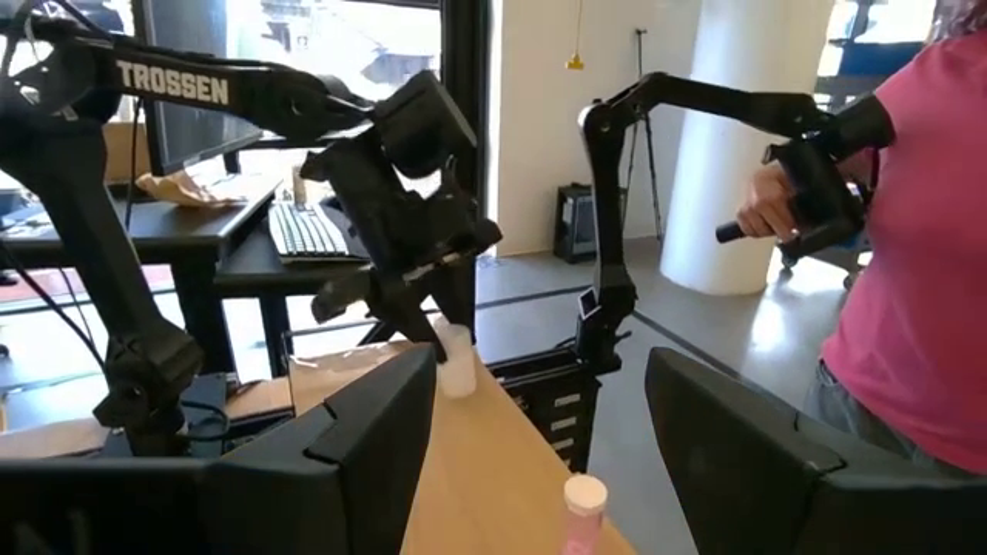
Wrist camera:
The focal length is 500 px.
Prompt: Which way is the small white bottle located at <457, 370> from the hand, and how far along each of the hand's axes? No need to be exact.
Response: Left by 5 cm; down by 18 cm; forward by 32 cm.

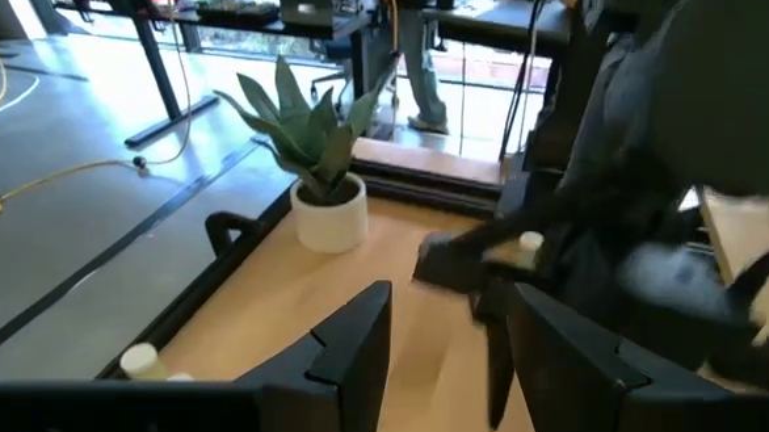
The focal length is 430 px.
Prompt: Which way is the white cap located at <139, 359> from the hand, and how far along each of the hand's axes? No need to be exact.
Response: Left by 26 cm; down by 18 cm; forward by 22 cm.

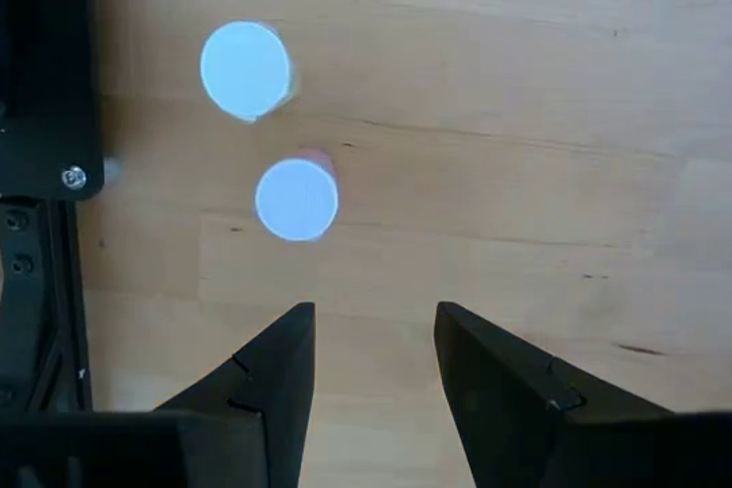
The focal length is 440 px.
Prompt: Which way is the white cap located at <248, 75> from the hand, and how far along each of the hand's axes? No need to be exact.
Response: Left by 3 cm; up by 6 cm; forward by 4 cm.

